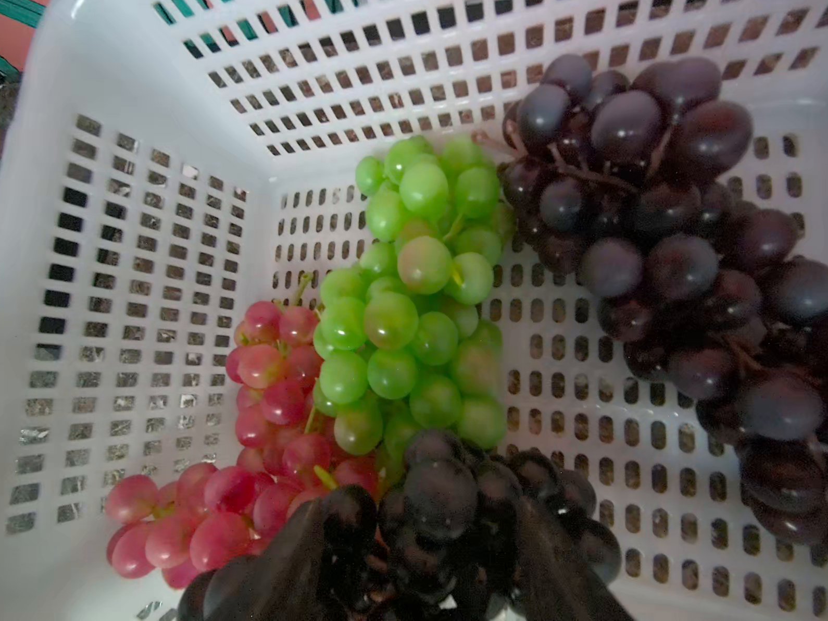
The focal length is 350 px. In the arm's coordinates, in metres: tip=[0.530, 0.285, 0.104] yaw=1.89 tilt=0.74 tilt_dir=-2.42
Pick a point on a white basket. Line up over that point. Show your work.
White basket: pixel (127, 407)
Going straight down, the gripper lands at: (417, 517)
Gap right in the image ≈ -0.154 m
Gap up in the image ≈ 0.024 m
Image right, in the arm's axes = (cos(yaw), sin(yaw)) = (cos(1.89), sin(1.89)) = (-0.314, 0.949)
Image up, in the arm's axes = (-sin(yaw), cos(yaw)) = (-0.949, -0.314)
Move = gap right × image right + gap up × image up = -0.154 × (-0.314, 0.949) + 0.024 × (-0.949, -0.314) = (0.026, -0.154) m
Goal = tip + move = (0.530, 0.285) + (0.026, -0.154) = (0.556, 0.131) m
Length of the move = √(0.026² + (-0.154)²) = 0.156 m
Lined up to begin with (within 0.02 m)? 0.156 ≥ 0.02, so no
